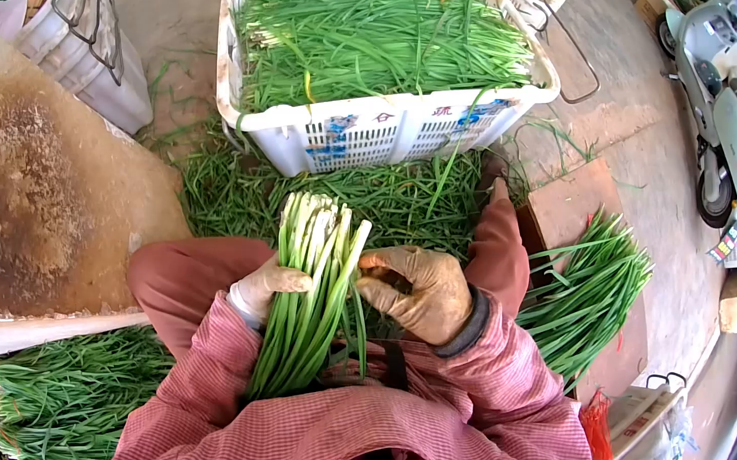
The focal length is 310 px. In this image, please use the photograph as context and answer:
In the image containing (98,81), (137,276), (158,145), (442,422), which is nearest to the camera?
(442,422)

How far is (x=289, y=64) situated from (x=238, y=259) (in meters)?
0.406

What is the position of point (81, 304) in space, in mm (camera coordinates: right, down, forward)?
(-331, 93, 244)

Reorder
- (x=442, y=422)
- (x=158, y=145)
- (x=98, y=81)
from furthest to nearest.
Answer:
(x=158, y=145) > (x=98, y=81) > (x=442, y=422)

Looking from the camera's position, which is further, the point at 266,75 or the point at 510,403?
the point at 266,75

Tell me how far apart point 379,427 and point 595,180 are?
0.713m

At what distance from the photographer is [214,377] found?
0.283 metres

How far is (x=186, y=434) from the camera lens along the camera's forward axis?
21.4 centimetres

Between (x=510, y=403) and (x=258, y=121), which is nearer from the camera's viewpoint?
(x=510, y=403)

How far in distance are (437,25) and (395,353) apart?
0.602 metres

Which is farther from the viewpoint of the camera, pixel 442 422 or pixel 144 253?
pixel 144 253

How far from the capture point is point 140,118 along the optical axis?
0.745 meters

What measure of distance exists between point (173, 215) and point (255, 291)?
0.479 meters

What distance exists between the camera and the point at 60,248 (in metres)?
0.233

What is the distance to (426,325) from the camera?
24.9 centimetres

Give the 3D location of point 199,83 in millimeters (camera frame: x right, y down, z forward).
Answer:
(-535, -486, 833)

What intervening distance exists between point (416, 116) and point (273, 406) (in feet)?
1.681

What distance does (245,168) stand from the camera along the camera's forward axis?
80.3cm

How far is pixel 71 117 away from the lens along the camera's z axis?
305 mm

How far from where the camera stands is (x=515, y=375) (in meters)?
0.254

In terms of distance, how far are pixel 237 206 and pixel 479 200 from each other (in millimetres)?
636

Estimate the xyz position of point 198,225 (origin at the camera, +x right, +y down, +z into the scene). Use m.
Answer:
(-0.434, -0.010, 0.722)

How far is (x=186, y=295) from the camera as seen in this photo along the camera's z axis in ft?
1.200
